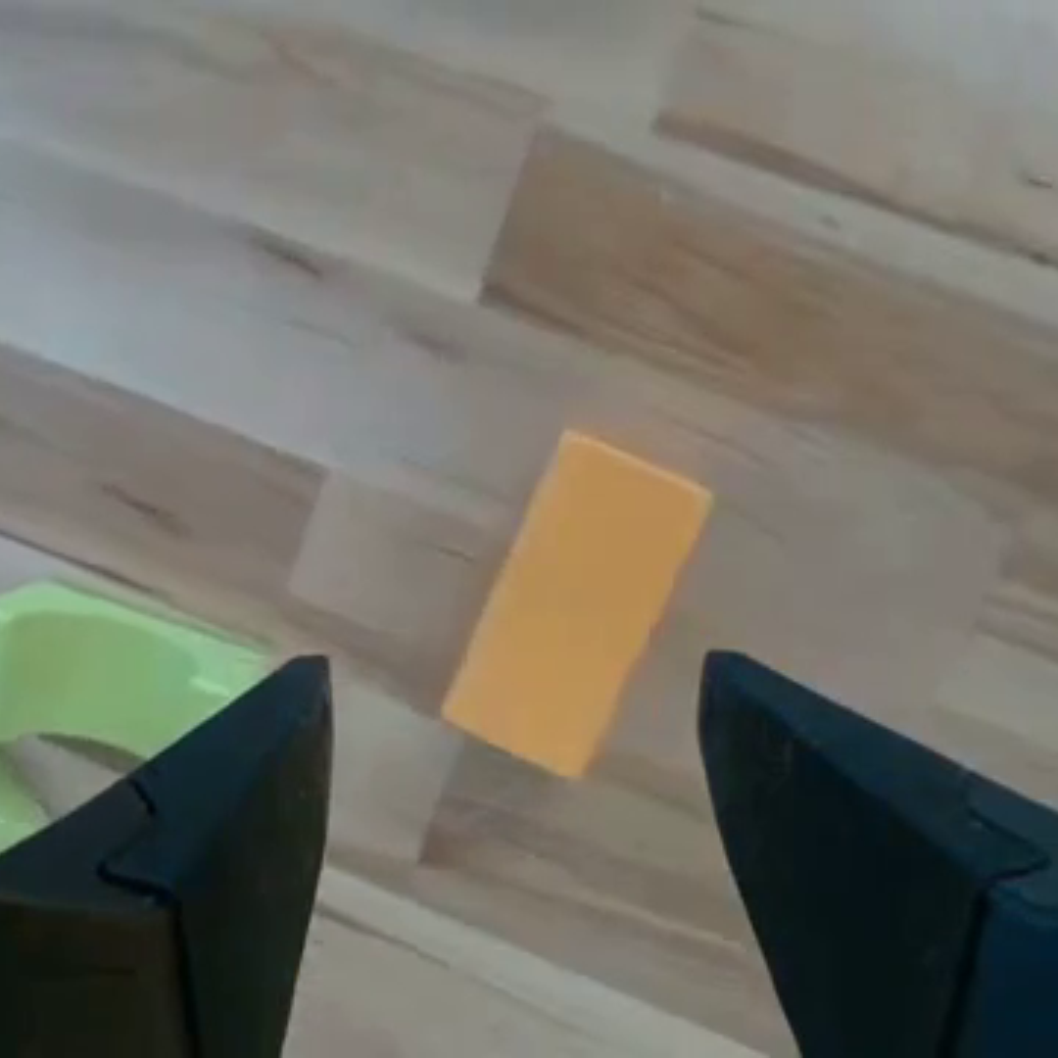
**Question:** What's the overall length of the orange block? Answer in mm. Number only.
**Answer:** 59

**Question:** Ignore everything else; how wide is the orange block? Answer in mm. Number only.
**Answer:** 30

